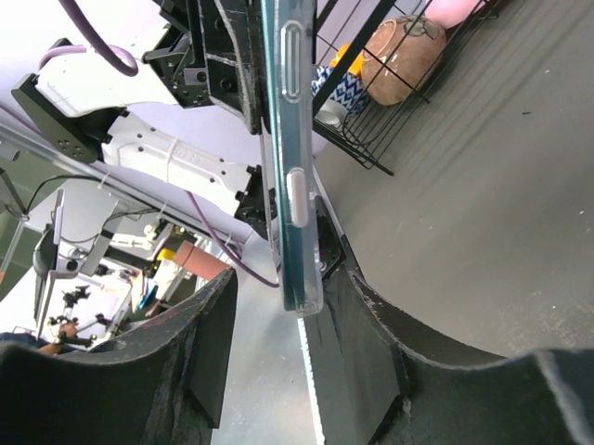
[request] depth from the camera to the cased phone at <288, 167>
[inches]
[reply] 4.4 in.
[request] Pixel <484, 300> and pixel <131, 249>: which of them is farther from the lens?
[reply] Pixel <131, 249>.
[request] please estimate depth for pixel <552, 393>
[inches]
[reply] 1.3 in.
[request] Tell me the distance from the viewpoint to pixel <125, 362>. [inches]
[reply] 2.1 in.
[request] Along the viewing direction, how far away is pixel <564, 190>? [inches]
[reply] 11.0 in.
